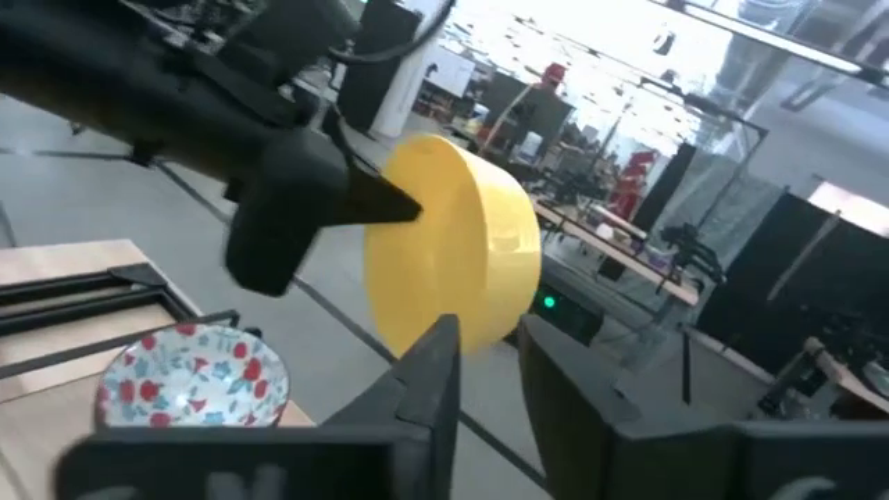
how far from the yellow bowl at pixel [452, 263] are the gripper tips right now
In cm, please.
Approximately 13.8 cm.
